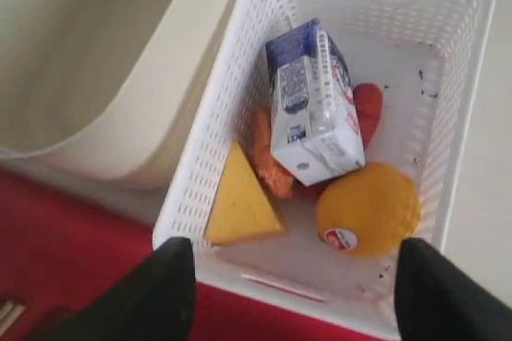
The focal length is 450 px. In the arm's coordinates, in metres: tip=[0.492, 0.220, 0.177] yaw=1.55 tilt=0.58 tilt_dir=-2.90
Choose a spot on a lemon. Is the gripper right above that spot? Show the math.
Lemon: pixel (368, 212)
Where the gripper would land: (335, 252)
Gap right in the picture ≈ 0.019 m
Gap up in the picture ≈ 0.024 m
Picture right, in the arm's axes = (cos(yaw), sin(yaw)) = (cos(1.55), sin(1.55)) = (0.021, 1.000)
Picture up, in the arm's axes = (-sin(yaw), cos(yaw)) = (-1.000, 0.021)
Move = gap right × picture right + gap up × picture up = 0.019 × (0.021, 1.000) + 0.024 × (-1.000, 0.021) = (-0.024, 0.020) m
New position = tip + move = (0.492, 0.220) + (-0.024, 0.020) = (0.468, 0.240) m
Length of the move = √((-0.024)² + 0.020²) = 0.031 m
Lined up (within 0.02 m)? 0.031 ≥ 0.02, so no
